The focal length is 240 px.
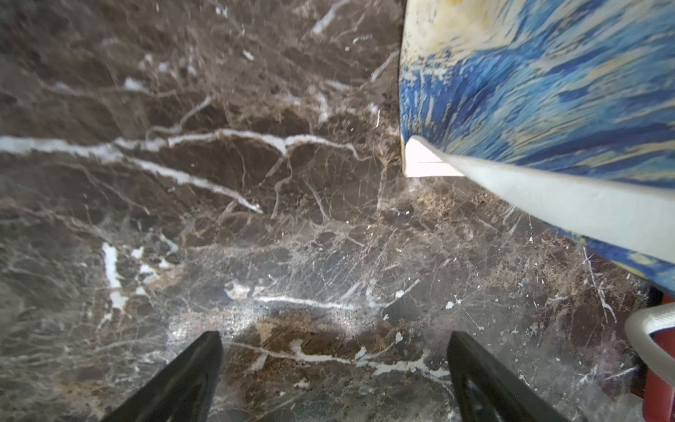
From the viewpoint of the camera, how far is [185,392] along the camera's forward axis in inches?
2.86

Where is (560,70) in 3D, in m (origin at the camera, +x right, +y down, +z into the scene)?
(0.116, -0.068, 0.121)

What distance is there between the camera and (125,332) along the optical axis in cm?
14.8

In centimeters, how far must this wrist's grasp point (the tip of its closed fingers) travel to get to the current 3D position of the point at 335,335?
11.3

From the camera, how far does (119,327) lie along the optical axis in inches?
5.77

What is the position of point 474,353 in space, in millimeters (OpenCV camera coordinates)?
(48, 45, 80)

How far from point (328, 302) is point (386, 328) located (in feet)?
0.211

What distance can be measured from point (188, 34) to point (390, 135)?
0.504ft

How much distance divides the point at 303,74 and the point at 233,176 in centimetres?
8.4

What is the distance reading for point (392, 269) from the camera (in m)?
0.212

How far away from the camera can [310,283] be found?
0.187 m

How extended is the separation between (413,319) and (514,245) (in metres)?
0.145

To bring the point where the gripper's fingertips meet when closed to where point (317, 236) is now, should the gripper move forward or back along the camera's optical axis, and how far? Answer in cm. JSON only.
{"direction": "forward", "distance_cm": 9.0}

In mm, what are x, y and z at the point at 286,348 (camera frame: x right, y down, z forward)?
(-38, 101, 185)

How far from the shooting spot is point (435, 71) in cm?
17.5

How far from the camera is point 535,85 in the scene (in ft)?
0.424

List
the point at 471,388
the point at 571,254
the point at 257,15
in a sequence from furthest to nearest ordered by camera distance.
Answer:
the point at 571,254 → the point at 257,15 → the point at 471,388

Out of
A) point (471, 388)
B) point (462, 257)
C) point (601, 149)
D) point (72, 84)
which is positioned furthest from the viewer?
point (462, 257)

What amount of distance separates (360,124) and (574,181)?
0.132 m

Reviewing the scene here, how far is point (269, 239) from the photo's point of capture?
6.80 inches

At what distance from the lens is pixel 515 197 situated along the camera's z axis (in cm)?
13.9

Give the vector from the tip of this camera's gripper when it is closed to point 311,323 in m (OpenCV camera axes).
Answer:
(-0.019, 0.034, 0.095)

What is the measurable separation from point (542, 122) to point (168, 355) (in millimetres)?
259

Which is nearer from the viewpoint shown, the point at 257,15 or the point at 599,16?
the point at 599,16

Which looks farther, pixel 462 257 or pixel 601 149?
pixel 462 257

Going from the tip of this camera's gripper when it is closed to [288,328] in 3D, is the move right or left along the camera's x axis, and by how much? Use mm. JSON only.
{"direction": "left", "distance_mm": 36}
